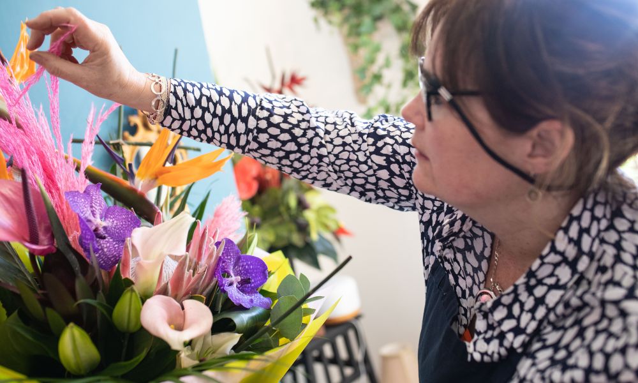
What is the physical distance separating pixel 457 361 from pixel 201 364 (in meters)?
0.38

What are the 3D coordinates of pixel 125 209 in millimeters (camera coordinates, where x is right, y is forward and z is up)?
(-182, 523, -17)

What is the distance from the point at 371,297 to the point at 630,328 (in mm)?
2297

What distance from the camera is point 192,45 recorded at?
108 centimetres

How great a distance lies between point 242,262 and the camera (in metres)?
0.56

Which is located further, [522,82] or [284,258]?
[284,258]

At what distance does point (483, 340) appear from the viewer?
0.67m

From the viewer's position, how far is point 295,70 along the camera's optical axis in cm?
246

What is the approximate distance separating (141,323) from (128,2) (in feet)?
2.15

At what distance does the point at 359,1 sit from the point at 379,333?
5.16 ft

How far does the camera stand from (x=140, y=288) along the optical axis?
502mm

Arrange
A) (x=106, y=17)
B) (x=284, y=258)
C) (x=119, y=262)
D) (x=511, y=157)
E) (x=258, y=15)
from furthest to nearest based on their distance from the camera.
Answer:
(x=258, y=15), (x=106, y=17), (x=284, y=258), (x=511, y=157), (x=119, y=262)

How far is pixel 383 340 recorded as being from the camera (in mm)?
2773

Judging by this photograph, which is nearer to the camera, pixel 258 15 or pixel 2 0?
pixel 2 0

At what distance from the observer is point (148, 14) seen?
0.97 metres

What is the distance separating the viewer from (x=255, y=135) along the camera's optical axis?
809 mm

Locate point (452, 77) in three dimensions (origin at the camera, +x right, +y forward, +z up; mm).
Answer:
(140, 588, 120)

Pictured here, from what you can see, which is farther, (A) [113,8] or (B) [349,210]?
(B) [349,210]

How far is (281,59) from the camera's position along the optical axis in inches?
97.9

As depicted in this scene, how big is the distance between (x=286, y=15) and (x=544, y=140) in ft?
6.82

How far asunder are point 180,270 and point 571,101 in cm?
41

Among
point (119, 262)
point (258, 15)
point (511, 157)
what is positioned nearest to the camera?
point (119, 262)

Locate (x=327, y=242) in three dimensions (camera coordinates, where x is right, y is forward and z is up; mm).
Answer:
(28, 1803, -164)
